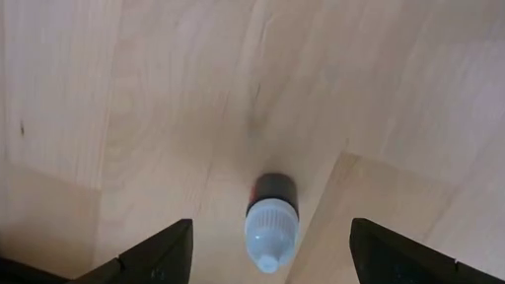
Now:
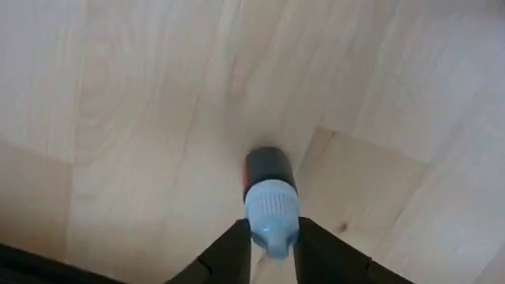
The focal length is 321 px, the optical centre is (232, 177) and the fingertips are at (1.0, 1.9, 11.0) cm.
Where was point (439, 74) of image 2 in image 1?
[464, 97]
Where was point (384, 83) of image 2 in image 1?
[407, 107]
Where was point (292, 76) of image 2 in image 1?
[314, 103]
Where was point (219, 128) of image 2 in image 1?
[241, 155]
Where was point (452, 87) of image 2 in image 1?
[478, 109]
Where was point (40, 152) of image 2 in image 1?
[70, 180]
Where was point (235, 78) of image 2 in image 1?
[257, 106]
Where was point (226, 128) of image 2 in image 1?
[248, 155]
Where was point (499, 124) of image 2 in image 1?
out of view
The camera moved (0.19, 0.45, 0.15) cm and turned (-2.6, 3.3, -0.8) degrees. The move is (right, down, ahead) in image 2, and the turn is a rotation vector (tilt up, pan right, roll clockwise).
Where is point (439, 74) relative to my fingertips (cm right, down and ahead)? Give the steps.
In image 1: (464, 97)
Lens distortion: small
Corrected for the turn = (464, 97) rotated by (2.6, -3.3, 0.8) degrees = (441, 88)
Shift in y = 88 - 74 = 14 px
Pixels from centre = 88 - 177 = -89 px
Depth = (focal length · move down - pixels from centre · move ahead) / shift = (321 · 0.45 - (-89) · 0.15) / 14 = (144.45 - (-13.35)) / 14 = 157.8 / 14 = 11.3 cm
Right of the camera = (x - centre x) · depth / focal length = (439 - 232) · 11.3 / 321 = 7.3 cm
Down from the camera = (y - centre y) · depth / focal length = (74 - 177) · 11.3 / 321 = -3.6 cm
Offset = (right, down, depth) - fingertips = (7.3, -3.6, 11.3) - (1.0, 1.9, 11.0) = (6.3, -5.5, 0.3) cm
Would the fingertips close on that exact spot? no
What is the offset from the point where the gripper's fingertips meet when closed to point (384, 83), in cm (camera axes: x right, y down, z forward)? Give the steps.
In image 1: (407, 107)
Lens distortion: small
Corrected for the turn = (407, 107) rotated by (2.6, -3.3, 0.8) degrees = (386, 96)
Shift in y = 96 - 83 = 13 px
Pixels from centre = 96 - 177 = -81 px
Depth = (focal length · move down - pixels from centre · move ahead) / shift = (321 · 0.45 - (-81) · 0.15) / 13 = (144.45 - (-12.15)) / 13 = 156.6 / 13 = 12.0 cm
Right of the camera = (x - centre x) · depth / focal length = (384 - 232) · 12.0 / 321 = 5.7 cm
Down from the camera = (y - centre y) · depth / focal length = (83 - 177) · 12.0 / 321 = -3.5 cm
Offset = (right, down, depth) - fingertips = (5.7, -3.5, 12.0) - (1.0, 1.9, 11.0) = (4.7, -5.4, 1.0) cm
Would the fingertips close on that exact spot? no
